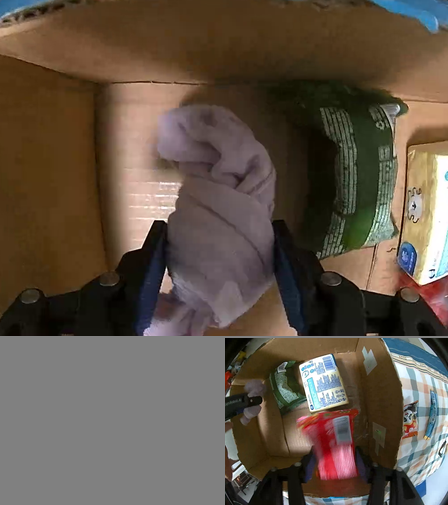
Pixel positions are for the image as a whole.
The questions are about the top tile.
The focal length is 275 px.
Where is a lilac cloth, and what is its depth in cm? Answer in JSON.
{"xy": [219, 208], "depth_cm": 9.6}
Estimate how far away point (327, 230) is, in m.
0.138
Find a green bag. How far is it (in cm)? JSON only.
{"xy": [352, 173], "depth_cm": 11.8}
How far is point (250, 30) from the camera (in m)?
0.073
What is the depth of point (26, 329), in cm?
4.5
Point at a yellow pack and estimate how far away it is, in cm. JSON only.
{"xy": [442, 208], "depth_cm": 12.4}
